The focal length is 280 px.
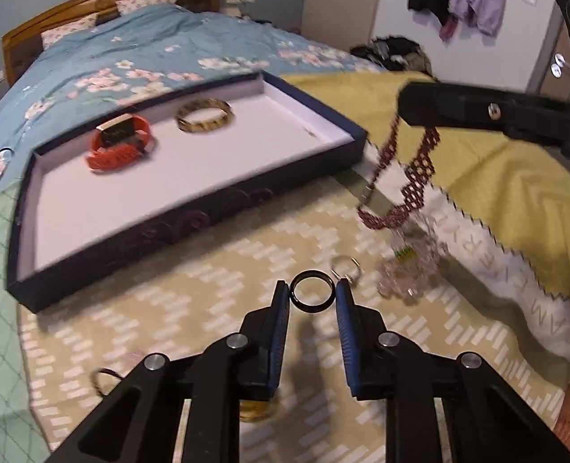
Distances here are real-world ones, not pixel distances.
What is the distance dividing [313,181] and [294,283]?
3.72 inches

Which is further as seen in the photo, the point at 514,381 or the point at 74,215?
the point at 74,215

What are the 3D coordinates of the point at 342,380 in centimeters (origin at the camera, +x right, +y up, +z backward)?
(2.7, -7.4, -12.0)

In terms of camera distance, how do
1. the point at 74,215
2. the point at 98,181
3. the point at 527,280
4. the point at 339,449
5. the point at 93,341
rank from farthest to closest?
the point at 98,181 > the point at 74,215 > the point at 527,280 > the point at 93,341 > the point at 339,449

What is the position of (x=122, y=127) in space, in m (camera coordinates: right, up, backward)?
(-0.169, 0.102, -0.232)

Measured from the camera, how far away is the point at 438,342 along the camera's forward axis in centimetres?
13.0

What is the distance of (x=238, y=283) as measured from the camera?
0.15 meters

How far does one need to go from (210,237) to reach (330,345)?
10.0 centimetres

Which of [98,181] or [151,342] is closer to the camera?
[151,342]

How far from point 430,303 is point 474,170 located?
183 millimetres

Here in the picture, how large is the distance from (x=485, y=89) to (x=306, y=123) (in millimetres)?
217

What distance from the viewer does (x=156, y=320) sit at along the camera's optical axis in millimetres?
135

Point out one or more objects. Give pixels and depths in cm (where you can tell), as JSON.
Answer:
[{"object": "beads", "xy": [415, 171]}, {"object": "thin silver ring", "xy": [346, 266]}, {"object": "black ring", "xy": [312, 292]}, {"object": "patterned bedspread", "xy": [201, 323], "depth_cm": 13.7}]

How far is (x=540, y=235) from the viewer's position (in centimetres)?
18.3

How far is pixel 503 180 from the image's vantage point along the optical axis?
0.23 meters

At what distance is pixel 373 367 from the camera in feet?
0.23

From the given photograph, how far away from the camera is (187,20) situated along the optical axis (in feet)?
4.11

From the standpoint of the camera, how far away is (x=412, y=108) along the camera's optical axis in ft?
0.30
